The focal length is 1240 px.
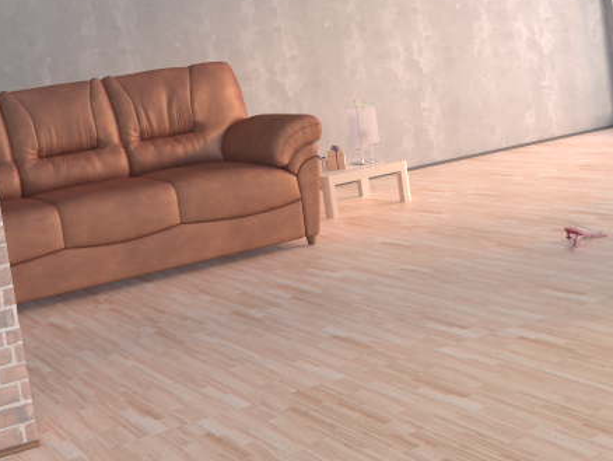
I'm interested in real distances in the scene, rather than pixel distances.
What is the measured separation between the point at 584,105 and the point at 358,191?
7.86 feet

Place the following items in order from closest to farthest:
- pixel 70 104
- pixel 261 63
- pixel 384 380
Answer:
1. pixel 384 380
2. pixel 70 104
3. pixel 261 63

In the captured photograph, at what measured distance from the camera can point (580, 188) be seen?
679cm

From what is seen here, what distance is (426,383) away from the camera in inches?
148

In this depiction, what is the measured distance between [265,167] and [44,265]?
118 centimetres

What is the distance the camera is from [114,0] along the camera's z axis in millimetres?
7453

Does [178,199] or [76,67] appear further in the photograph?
[76,67]

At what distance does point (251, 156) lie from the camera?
6.33 meters

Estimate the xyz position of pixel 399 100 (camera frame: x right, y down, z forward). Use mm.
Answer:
(636, -888, 8413)

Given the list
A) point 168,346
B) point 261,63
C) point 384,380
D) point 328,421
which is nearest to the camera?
point 328,421

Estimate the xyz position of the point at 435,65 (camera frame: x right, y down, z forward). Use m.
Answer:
(0.90, -1.14, 8.52)

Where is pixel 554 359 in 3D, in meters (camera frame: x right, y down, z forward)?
(0.76, 0.39, 3.80)

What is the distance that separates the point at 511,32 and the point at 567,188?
2.28m

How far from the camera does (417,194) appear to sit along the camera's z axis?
7.42 m

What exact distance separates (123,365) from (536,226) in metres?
2.30

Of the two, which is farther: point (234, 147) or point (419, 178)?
point (419, 178)

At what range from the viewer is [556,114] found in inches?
356

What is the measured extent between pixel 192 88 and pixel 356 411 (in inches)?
134

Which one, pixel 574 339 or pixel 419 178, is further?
pixel 419 178

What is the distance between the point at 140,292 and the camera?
18.8 ft

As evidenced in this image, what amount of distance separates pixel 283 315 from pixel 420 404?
1.37 meters

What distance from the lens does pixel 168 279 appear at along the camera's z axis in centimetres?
593

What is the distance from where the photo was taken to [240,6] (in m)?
7.83
